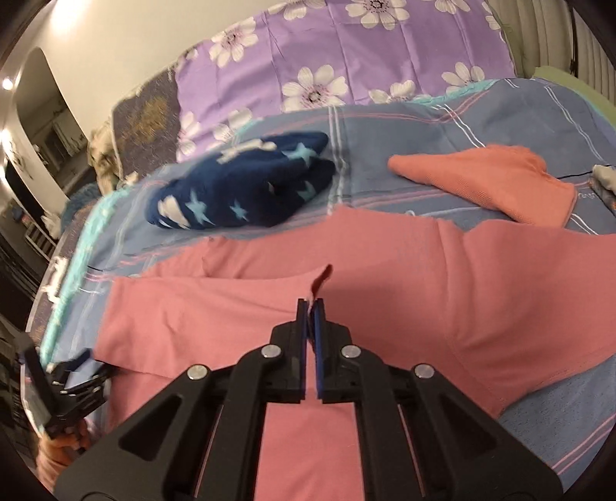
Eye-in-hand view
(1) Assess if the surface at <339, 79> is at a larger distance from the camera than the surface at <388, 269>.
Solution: yes
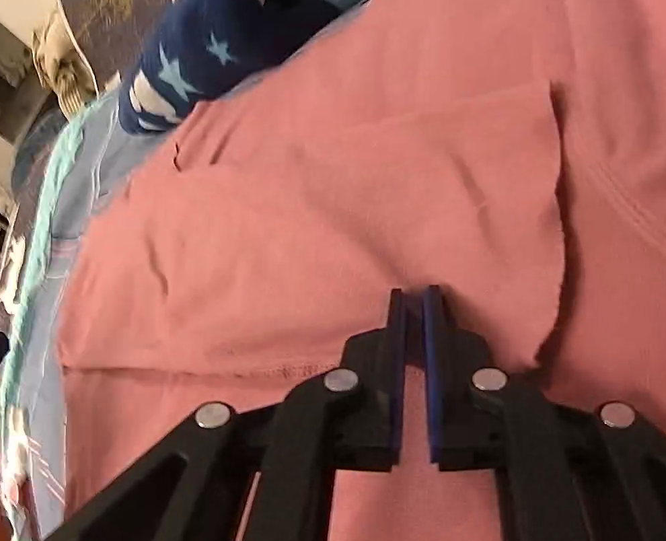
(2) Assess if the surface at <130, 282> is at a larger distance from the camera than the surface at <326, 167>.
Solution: yes
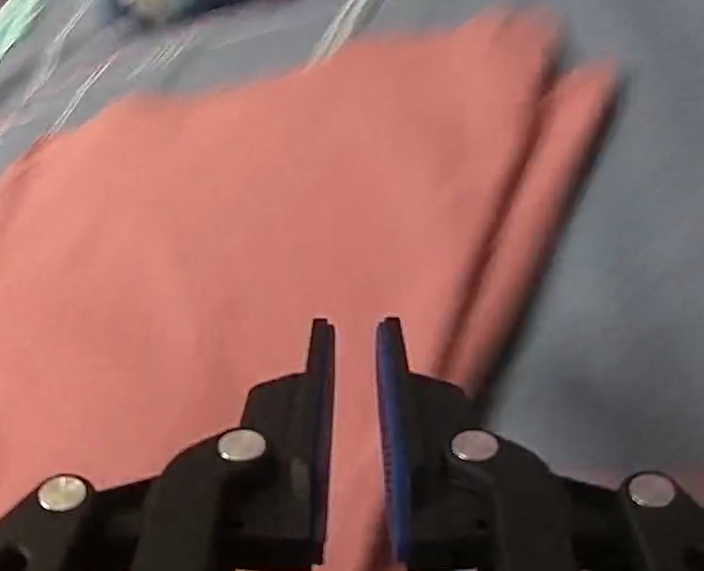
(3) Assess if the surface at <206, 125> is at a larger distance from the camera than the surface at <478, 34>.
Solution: yes
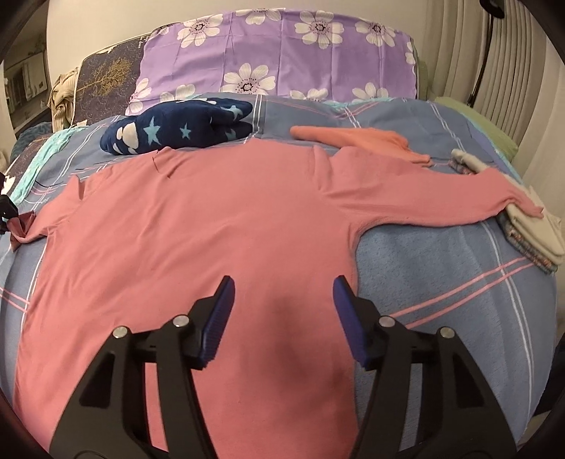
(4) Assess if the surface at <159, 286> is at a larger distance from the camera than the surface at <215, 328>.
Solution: yes
